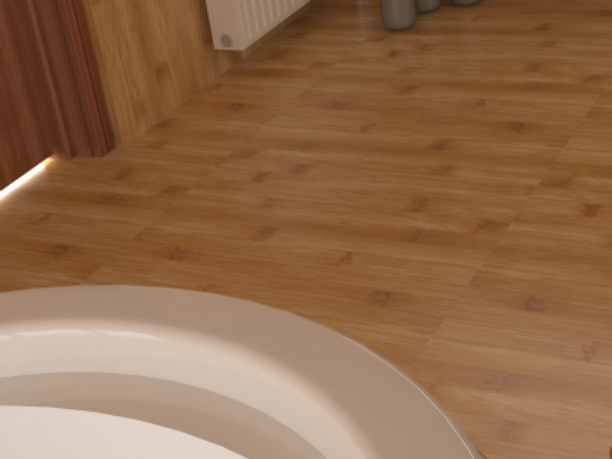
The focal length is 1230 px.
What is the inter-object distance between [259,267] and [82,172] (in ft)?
2.62

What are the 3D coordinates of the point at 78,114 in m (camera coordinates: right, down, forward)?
(-0.61, -0.31, 3.26)

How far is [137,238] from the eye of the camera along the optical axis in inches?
113

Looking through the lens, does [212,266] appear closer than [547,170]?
Yes

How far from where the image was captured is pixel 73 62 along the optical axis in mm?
3185

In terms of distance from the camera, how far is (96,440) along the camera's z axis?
1.24 metres

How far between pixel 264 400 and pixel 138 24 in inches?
93.9

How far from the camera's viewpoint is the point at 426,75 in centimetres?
349

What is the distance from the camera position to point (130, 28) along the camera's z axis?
10.9 ft

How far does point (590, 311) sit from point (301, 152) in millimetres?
1050

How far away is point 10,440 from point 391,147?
1.96 meters

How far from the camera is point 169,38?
348 cm

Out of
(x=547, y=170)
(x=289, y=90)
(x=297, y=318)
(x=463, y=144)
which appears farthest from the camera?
(x=289, y=90)

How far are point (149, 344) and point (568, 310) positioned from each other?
1335mm

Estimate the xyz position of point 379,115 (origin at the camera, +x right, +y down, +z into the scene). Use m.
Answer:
(0.20, -0.31, 3.29)

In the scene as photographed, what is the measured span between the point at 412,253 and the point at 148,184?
82 cm

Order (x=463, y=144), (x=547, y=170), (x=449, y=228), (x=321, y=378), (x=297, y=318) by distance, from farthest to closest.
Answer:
(x=463, y=144)
(x=547, y=170)
(x=449, y=228)
(x=297, y=318)
(x=321, y=378)

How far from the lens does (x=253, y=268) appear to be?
2.65 metres

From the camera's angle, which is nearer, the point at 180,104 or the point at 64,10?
the point at 64,10

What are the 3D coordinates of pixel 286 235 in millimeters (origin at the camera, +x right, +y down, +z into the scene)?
(-44, 14, 2768)

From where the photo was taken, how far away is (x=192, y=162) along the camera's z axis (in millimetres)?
3195

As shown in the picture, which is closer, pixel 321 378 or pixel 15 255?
pixel 321 378

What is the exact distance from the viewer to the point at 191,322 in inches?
46.1
